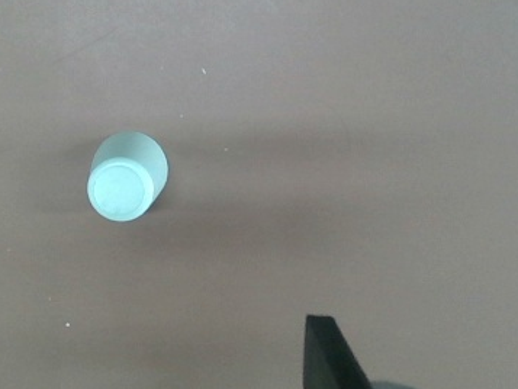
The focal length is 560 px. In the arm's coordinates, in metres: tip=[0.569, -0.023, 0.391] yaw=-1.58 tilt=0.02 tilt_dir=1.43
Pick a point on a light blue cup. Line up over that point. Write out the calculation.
Light blue cup: pixel (128, 176)
Spot straight below the gripper: (176, 139)
Error right in the picture ≈ -0.039 m
Error up in the picture ≈ -0.017 m
Picture right, in the arm's axes = (cos(yaw), sin(yaw)) = (cos(-1.58), sin(-1.58)) = (-0.009, -1.000)
Picture up, in the arm's axes = (-sin(yaw), cos(yaw)) = (1.000, -0.009)
Move = error right × picture right + error up × picture up = -0.039 × (-0.009, -1.000) + (-0.017) × (1.000, -0.009) = (-0.017, 0.039) m
Target = tip + move = (0.569, -0.023) + (-0.017, 0.039) = (0.552, 0.016) m
Length of the move = √((-0.017)² + 0.039²) = 0.043 m
Lined up already (within 0.02 m)? 0.043 ≥ 0.02, so no
